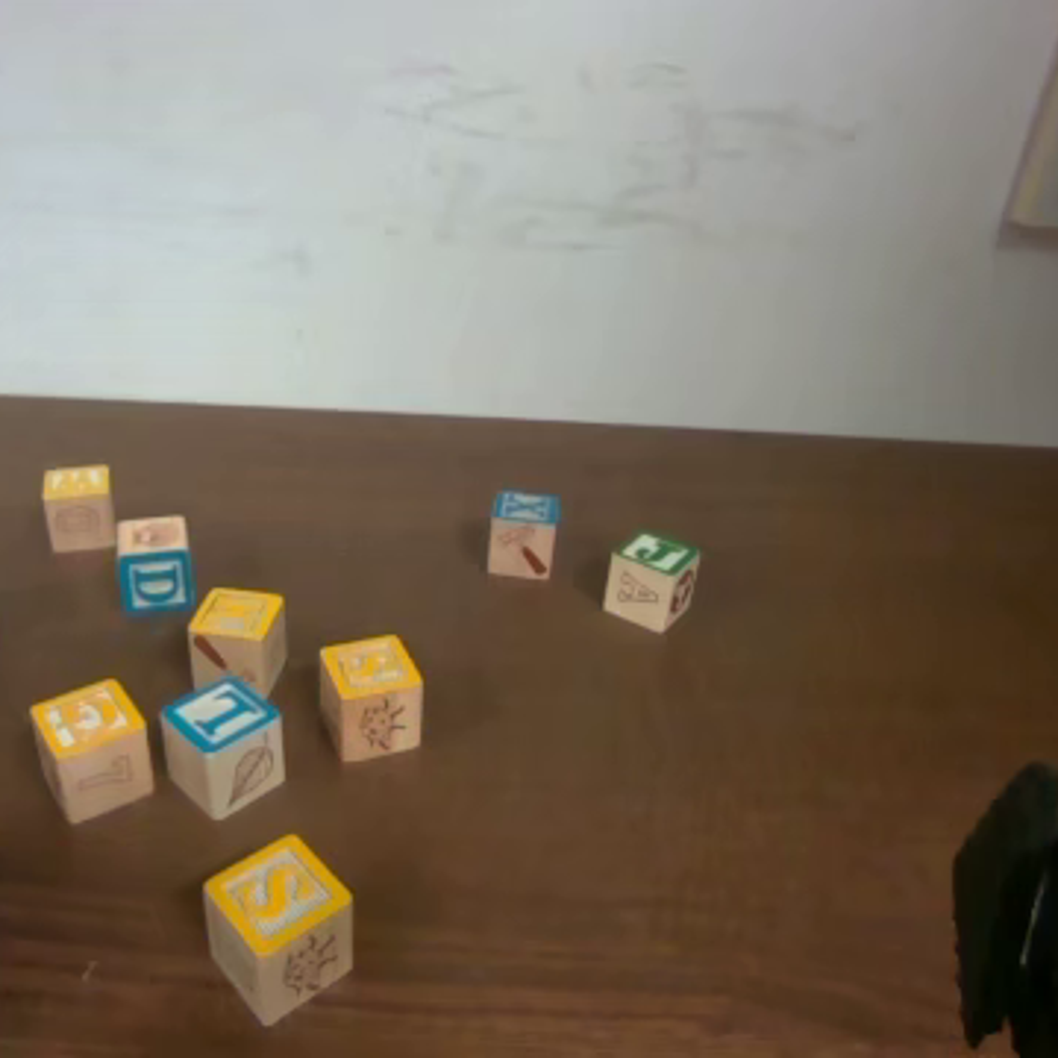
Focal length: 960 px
Operator: Wider than 2cm? I mean the yellow-faced cube at [277, 900]. Reply YES or NO.
Robot: YES.
Operator: quick check: the yellow cube at [239, 627] or the yellow-faced cube at [277, 900] closer to cam?
Robot: That would be the yellow-faced cube.
